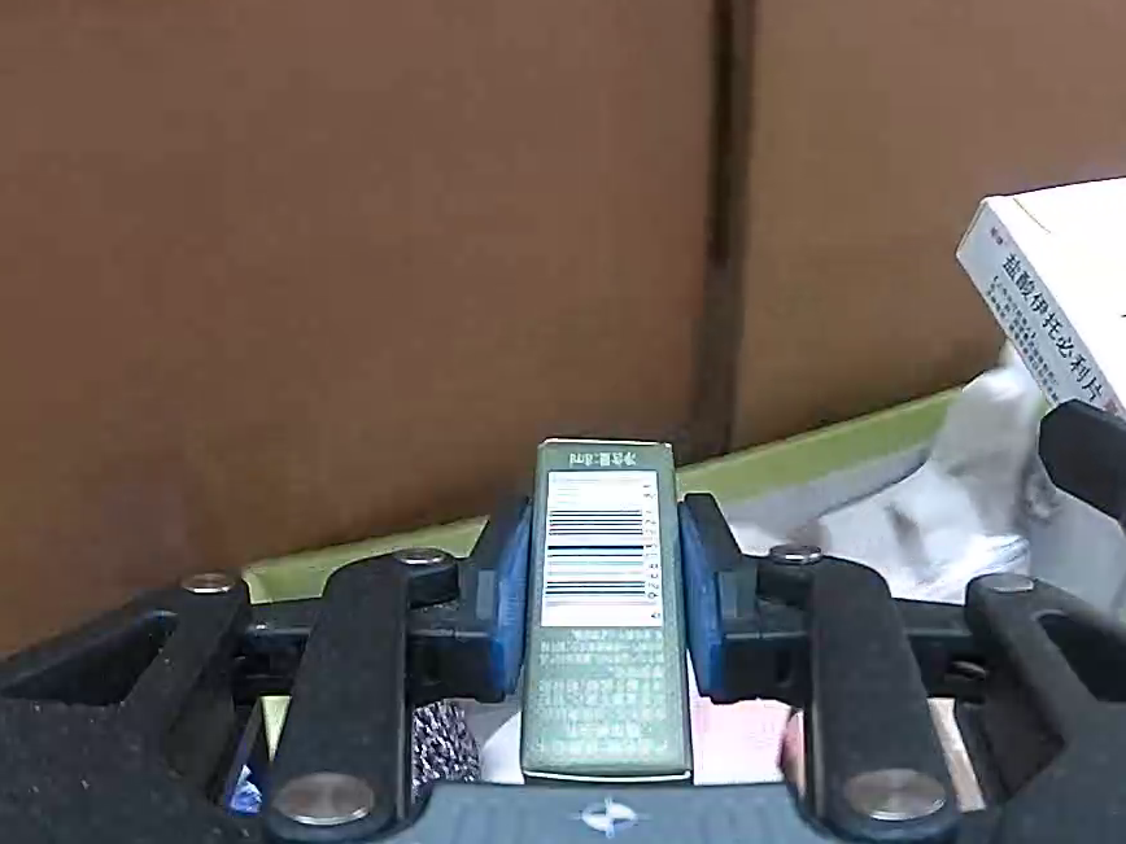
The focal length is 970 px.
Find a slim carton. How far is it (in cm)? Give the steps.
Location: (609, 638)
Endpoints: (529, 611), (682, 611)
Apparent span = 682 - 529 = 153 px
True span ≈ 1.8 cm
Depth = focal length * true span / apparent span = 970 * 1.8 / 153 = 11.4 cm
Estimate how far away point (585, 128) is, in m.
0.25
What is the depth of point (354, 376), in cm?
25.1
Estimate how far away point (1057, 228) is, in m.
0.18
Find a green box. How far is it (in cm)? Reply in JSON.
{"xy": [829, 444], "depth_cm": 31.0}
